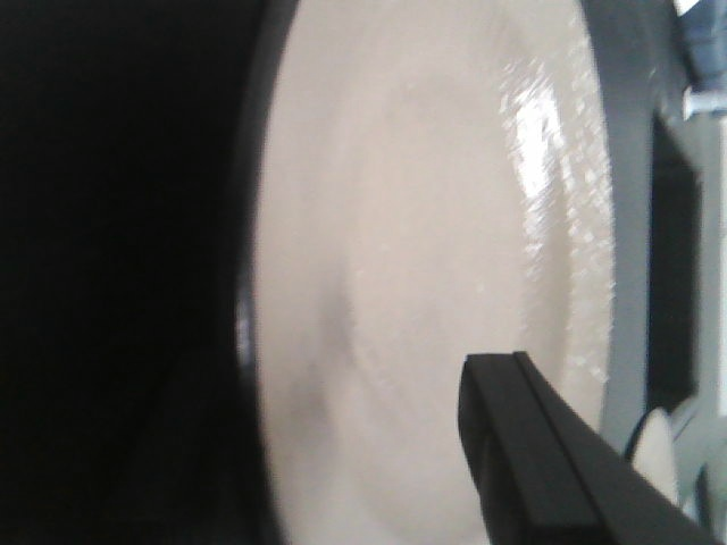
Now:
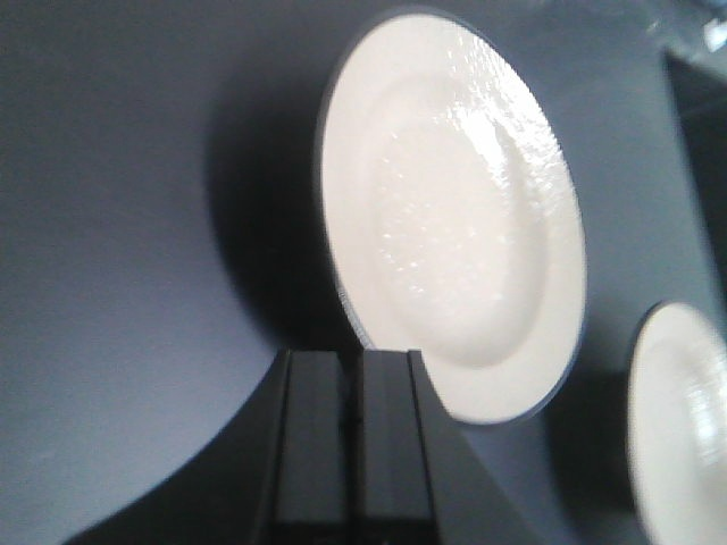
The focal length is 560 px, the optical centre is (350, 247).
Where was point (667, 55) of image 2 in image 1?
[655, 109]
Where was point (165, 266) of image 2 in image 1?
out of view
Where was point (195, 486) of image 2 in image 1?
on the gripper
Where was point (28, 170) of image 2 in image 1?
out of view
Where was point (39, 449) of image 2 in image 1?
out of view
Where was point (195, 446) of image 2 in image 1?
out of view
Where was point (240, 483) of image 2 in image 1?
on the gripper
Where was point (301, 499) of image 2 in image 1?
on the gripper
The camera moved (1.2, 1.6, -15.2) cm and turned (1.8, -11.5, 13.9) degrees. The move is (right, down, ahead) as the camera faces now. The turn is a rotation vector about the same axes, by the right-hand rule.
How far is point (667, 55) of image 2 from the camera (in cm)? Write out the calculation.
Same point in image 1: (655, 109)
Lens distortion: small
Corrected for the turn = (655, 109) rotated by (-1.8, 11.5, -13.9) degrees = (767, 17)
Shift in x = 767 - 667 = 100 px
Pixels from centre = 767 - 350 = 417 px
Depth = (focal length * move right - pixels from centre * move ahead) / shift = (560 * 1.2 - 417 * (-15.2)) / 100 = (672 - (-6338.4)) / 100 = 7010.4 / 100 = 70.1 cm
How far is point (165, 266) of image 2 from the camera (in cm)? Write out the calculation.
Same point in image 1: out of view, so can't triangulate
Depth ~ 23.1 cm
